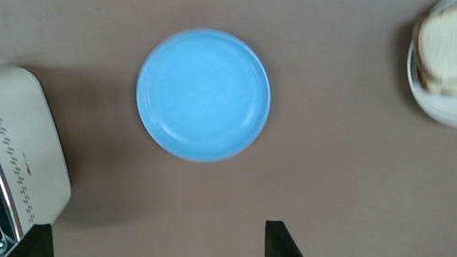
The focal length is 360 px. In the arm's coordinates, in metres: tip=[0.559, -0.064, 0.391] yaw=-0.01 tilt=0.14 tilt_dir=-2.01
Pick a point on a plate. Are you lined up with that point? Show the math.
Plate: pixel (203, 88)
Spot straight below the gripper: (192, 79)
Offset right in the image ≈ 0.016 m
Offset up in the image ≈ -0.013 m
Image right, in the arm's axes = (cos(yaw), sin(yaw)) = (cos(-0.01), sin(-0.01)) = (1.000, -0.010)
Image up, in the arm's axes = (-sin(yaw), cos(yaw)) = (0.010, 1.000)
Move = offset right * image right + offset up * image up = 0.016 * (1.000, -0.010) + (-0.013) * (0.010, 1.000) = (0.016, -0.013) m
Target = tip + move = (0.559, -0.064) + (0.016, -0.013) = (0.575, -0.077) m
Length of the move = sqrt(0.016^2 + (-0.013)^2) = 0.021 m
Lined up (within 0.02 m)? 0.021 >= 0.02, so no
